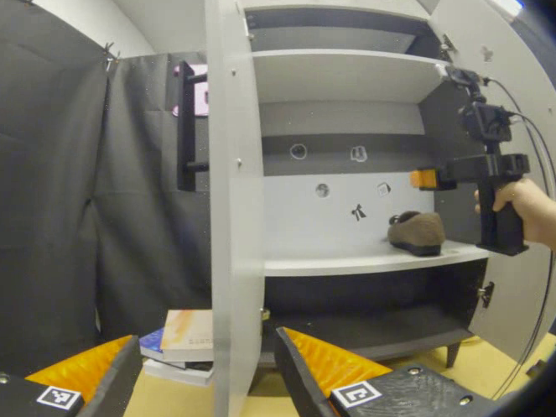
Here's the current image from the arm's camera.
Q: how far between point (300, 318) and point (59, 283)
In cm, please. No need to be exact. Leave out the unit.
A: 77
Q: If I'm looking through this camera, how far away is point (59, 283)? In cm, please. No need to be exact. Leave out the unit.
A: 64
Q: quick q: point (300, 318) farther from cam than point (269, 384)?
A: yes
